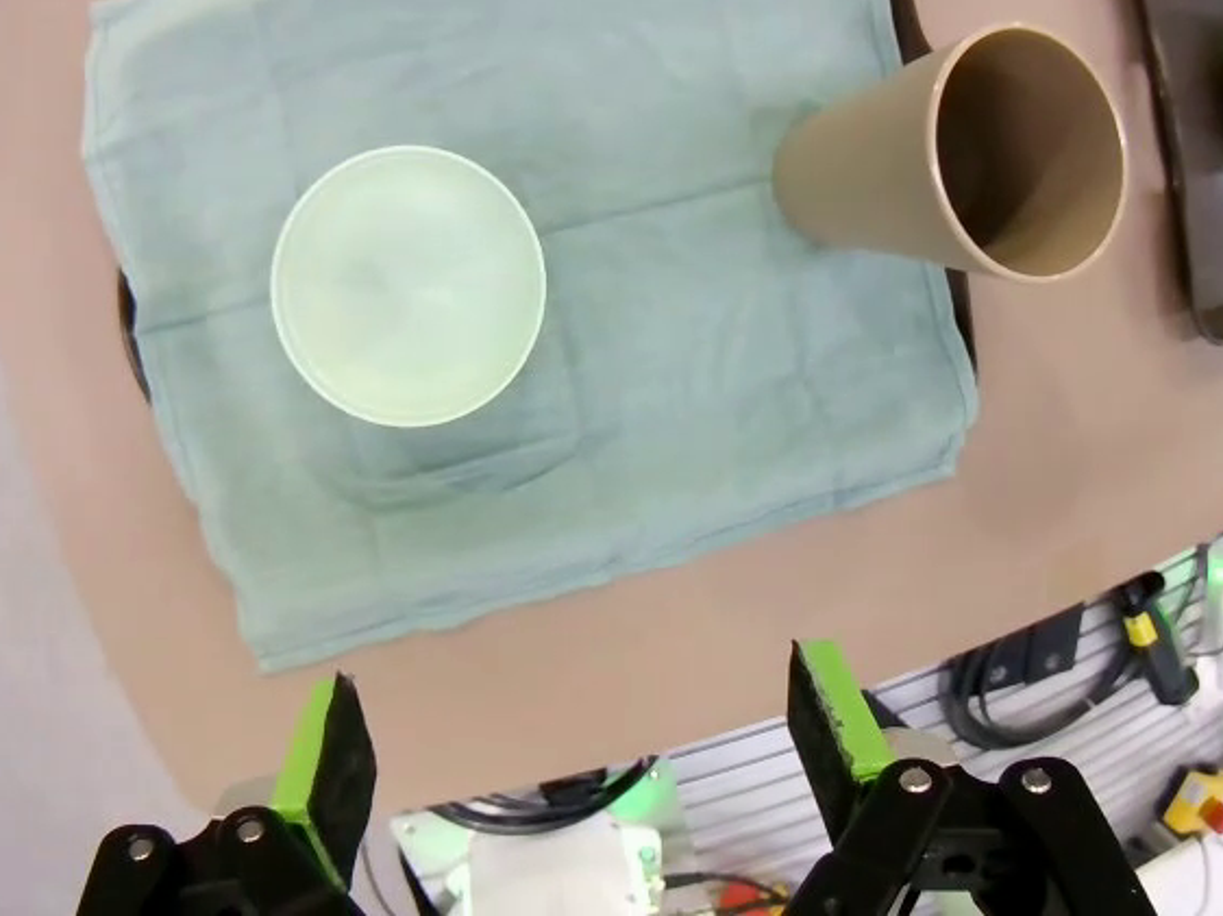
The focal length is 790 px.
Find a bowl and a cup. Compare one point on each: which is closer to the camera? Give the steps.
Bowl: at (410, 283), depth ≈ 35.4 cm
Cup: at (980, 164), depth ≈ 31.1 cm
Depths: 31.1 < 35.4
Answer: cup
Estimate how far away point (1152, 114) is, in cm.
40.3
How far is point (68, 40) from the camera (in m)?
0.302
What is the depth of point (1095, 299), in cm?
42.2
